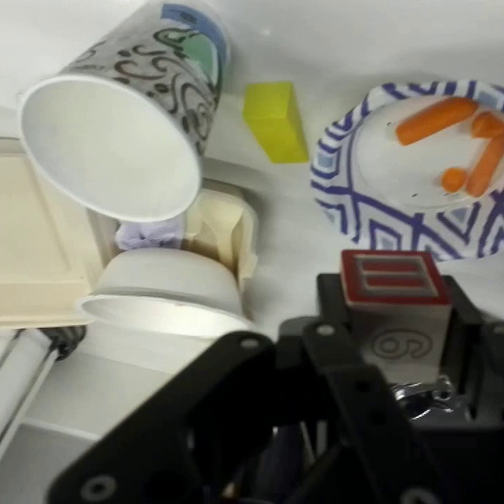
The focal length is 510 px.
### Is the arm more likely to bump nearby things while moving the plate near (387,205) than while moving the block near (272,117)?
yes

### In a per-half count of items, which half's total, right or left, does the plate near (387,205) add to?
right

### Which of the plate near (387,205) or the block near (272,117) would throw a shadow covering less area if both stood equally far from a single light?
the block

